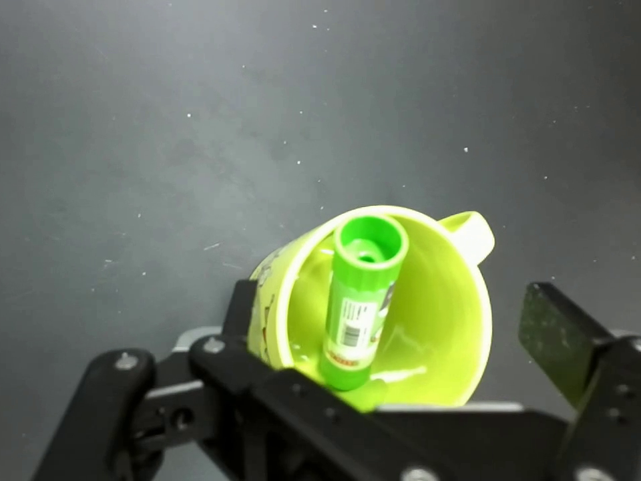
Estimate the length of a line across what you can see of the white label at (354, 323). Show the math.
Actual size ≈ 1.3 cm
Edge pixels: (340, 321), (372, 326)
Apparent size = √((372 − 340)² + (326 − 321)²) = 32 px
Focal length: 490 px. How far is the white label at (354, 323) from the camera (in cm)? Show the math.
Distance = focal length × actual size / apparent size = 490 × 1.3 / 32 = 19.9 cm
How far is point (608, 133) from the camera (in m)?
0.347
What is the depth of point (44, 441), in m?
0.231
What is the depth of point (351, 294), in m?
0.178
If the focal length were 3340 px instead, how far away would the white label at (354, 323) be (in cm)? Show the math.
Distance = focal length × actual size / apparent size = 3340 × 1.3 / 32 = 135.7 cm
